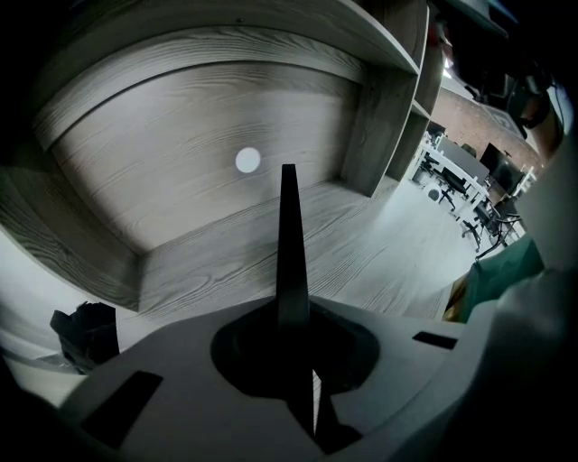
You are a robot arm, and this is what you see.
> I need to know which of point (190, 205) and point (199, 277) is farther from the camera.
Point (190, 205)
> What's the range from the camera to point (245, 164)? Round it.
Approximately 26 cm
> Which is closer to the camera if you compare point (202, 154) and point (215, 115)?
Point (215, 115)
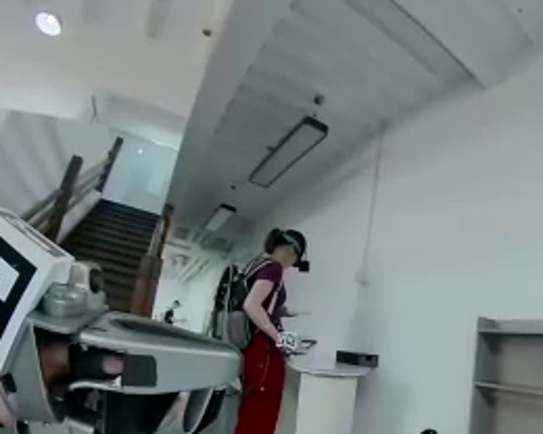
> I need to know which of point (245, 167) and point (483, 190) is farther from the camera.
Point (245, 167)
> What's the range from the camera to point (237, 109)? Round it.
Approximately 300 cm
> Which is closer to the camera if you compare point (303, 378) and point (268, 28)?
Point (303, 378)
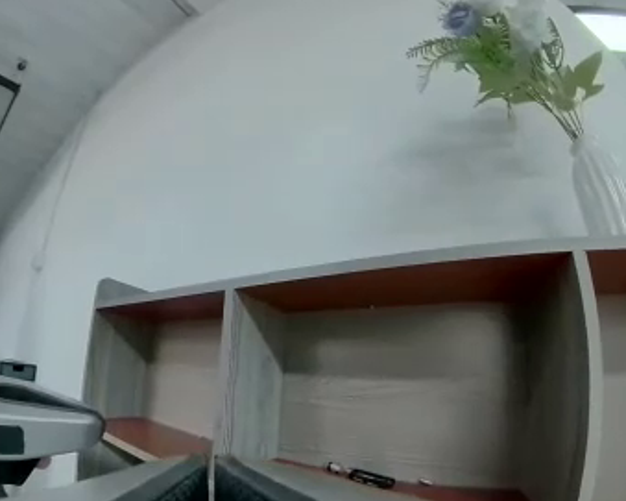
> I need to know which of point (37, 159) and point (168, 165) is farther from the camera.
Point (37, 159)
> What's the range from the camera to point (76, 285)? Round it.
Approximately 74 cm
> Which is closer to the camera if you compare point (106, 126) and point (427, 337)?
Point (427, 337)
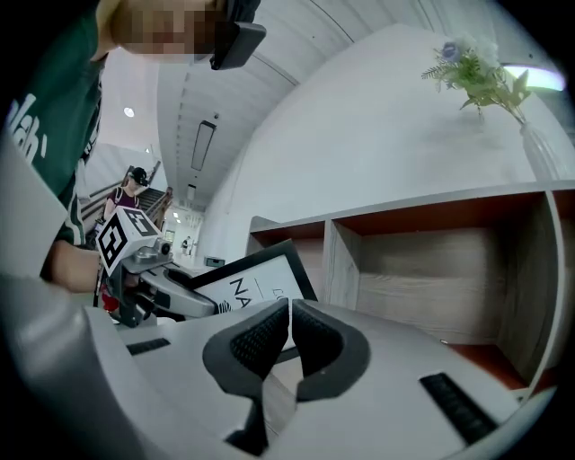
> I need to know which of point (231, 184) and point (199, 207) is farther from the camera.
Point (199, 207)
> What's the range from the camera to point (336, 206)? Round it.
Approximately 37 cm
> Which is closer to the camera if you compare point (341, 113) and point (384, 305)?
Point (384, 305)
